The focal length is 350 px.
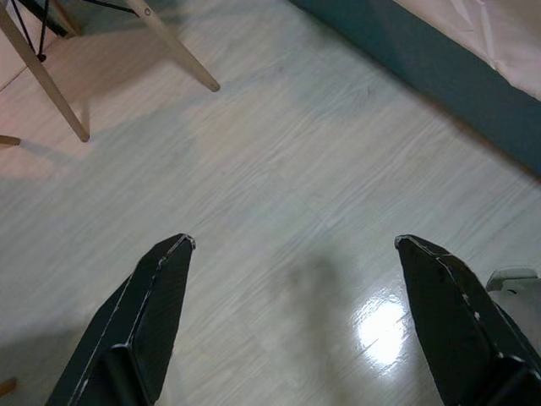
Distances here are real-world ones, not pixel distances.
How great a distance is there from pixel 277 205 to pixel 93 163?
1.587ft

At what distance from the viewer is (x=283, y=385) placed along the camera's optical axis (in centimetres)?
54.1

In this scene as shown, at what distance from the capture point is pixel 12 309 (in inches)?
29.94

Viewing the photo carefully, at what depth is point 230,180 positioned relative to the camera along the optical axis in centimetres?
67.5

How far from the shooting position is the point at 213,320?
0.600 metres

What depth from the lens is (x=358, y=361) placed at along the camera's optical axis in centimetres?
52.4

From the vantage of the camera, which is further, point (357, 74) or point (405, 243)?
point (357, 74)

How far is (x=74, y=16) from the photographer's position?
101.5cm

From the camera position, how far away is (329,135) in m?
0.650

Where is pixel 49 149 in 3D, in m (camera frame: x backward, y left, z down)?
(-0.875, 0.572, -0.134)

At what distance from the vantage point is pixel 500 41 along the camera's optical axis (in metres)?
0.391

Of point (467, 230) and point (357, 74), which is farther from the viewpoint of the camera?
point (357, 74)

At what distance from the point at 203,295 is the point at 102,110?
1.828ft

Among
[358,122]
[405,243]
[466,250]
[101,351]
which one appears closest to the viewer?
[101,351]

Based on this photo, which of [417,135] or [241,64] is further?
[241,64]

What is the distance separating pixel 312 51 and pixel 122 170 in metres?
0.498

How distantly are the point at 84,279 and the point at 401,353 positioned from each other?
0.626m

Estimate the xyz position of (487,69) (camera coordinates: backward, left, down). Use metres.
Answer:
(-0.425, -0.266, -0.164)

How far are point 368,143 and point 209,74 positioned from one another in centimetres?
37.1

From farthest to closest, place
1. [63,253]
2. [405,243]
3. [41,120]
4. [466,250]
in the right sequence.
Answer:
[41,120]
[63,253]
[466,250]
[405,243]

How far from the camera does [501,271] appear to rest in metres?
0.496

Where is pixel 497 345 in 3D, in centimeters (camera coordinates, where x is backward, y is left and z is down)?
(-6.5, -4.3, 2.8)

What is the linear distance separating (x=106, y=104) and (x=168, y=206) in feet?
1.218
